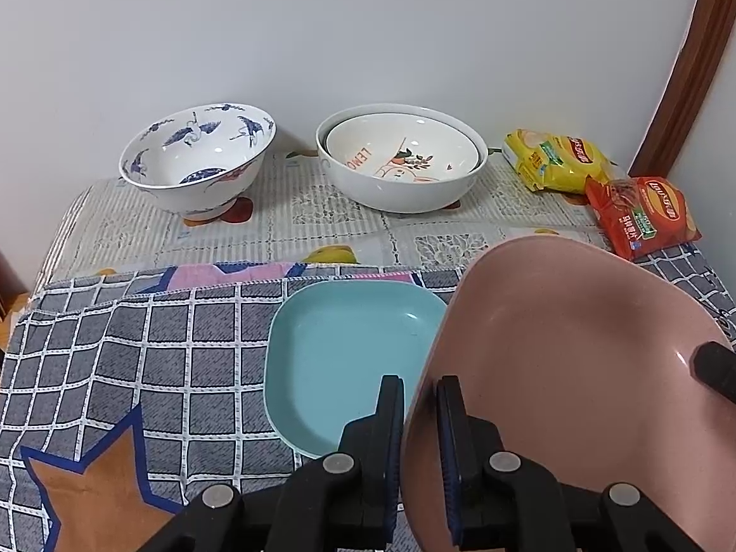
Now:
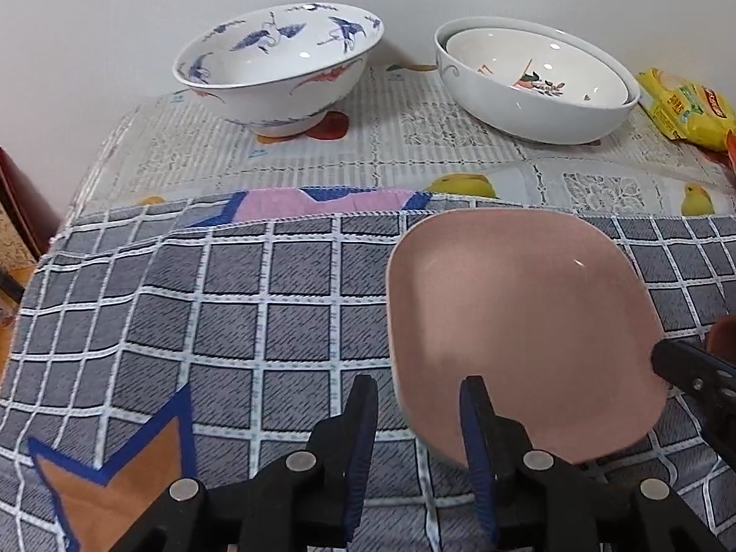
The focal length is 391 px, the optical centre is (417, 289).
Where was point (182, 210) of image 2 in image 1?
[130, 281]
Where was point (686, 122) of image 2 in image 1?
[544, 175]
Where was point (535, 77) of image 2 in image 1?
[408, 153]
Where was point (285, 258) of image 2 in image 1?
[203, 316]
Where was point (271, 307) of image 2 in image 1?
[194, 350]
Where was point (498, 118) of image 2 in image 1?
[364, 199]
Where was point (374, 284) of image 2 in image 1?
[264, 332]
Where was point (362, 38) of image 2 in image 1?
[261, 136]
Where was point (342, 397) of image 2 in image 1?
[242, 410]
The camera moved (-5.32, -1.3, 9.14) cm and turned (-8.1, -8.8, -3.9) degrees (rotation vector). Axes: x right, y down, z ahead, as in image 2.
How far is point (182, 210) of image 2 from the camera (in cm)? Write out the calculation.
In image 1: (130, 281)
Lens distortion: too large to triangulate
Depth ≈ 24.6 cm
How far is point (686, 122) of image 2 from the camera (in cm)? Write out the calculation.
In image 1: (544, 175)
Lens distortion: too large to triangulate
Depth ≈ 32.7 cm
